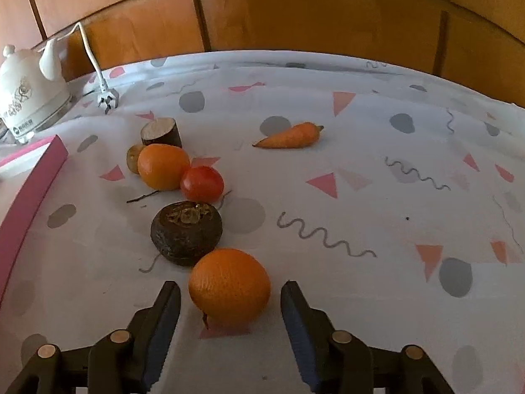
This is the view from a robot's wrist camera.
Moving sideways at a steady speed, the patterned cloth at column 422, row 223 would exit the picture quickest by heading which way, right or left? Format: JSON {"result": "right"}
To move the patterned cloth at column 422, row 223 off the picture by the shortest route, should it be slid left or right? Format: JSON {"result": "right"}
